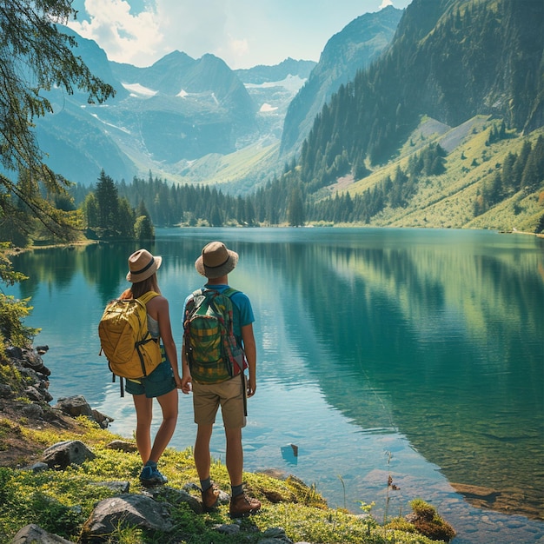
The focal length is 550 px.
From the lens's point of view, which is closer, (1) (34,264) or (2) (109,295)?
(2) (109,295)

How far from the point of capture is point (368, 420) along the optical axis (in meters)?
19.1

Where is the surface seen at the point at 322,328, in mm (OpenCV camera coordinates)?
(3416, 3825, 37000)

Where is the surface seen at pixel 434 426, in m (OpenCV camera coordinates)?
(5.34, 5.08, 18.14)

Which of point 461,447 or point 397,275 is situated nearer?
point 461,447

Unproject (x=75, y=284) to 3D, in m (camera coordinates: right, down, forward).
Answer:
(-20.67, 1.32, 57.81)

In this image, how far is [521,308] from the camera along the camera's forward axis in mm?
43062

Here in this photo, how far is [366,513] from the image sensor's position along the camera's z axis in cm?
1145

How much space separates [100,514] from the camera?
21.7 ft

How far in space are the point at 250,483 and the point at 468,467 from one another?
292 inches

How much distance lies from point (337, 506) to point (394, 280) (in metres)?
49.8

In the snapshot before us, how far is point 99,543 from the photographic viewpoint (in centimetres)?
630

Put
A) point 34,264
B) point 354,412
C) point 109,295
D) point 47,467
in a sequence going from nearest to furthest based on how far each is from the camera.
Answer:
point 47,467
point 354,412
point 109,295
point 34,264

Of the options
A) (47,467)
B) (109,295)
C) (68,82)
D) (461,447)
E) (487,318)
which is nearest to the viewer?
(47,467)

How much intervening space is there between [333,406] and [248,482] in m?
10.8

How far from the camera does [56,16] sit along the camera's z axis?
12.7 metres

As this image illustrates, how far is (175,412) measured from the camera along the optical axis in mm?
8797

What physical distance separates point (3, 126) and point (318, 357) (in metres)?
20.2

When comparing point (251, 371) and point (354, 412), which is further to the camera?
point (354, 412)

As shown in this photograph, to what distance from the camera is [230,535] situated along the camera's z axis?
715cm

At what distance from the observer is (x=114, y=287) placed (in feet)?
184

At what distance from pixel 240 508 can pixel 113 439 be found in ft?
21.6

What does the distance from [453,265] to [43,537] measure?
73.1 metres
